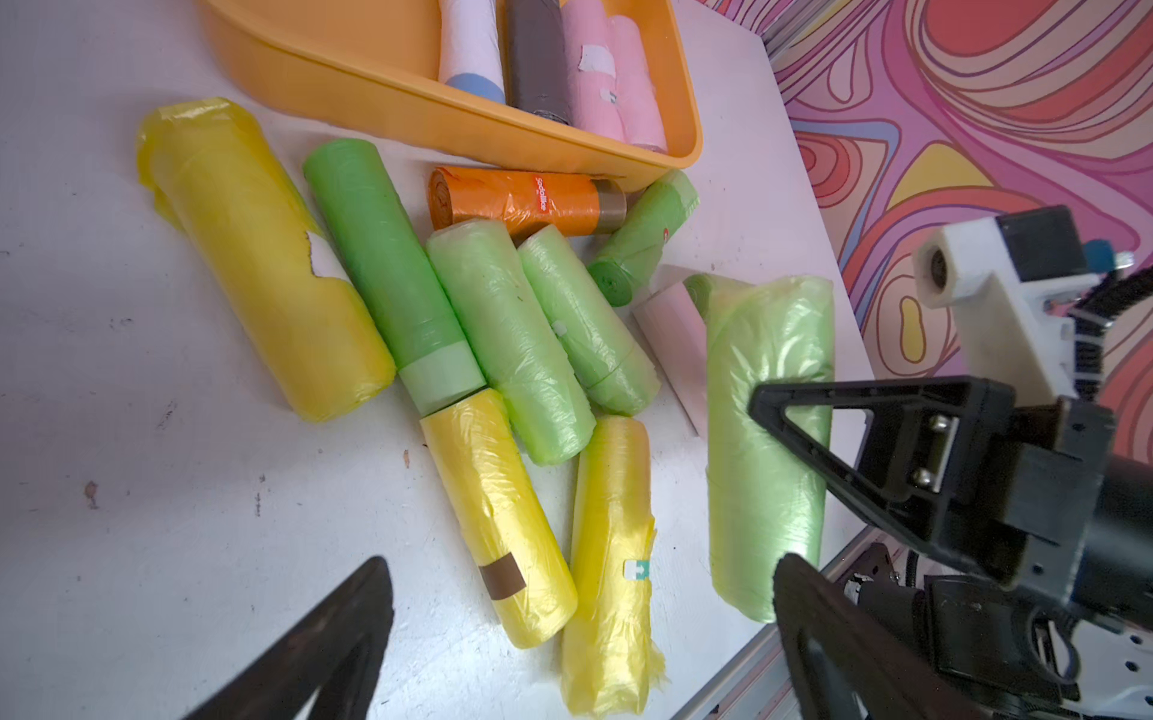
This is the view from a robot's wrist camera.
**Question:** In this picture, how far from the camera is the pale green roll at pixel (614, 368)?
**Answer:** Judging by eye, the pale green roll at pixel (614, 368) is 0.277 m from the camera.

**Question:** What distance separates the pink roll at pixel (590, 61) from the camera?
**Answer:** The distance between the lens and the pink roll at pixel (590, 61) is 0.334 m.

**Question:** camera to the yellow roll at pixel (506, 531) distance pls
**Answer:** Relative to the camera, the yellow roll at pixel (506, 531) sits at a depth of 0.215 m.

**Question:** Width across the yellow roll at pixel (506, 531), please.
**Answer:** From the image, the width of the yellow roll at pixel (506, 531) is estimated at 0.043 m.

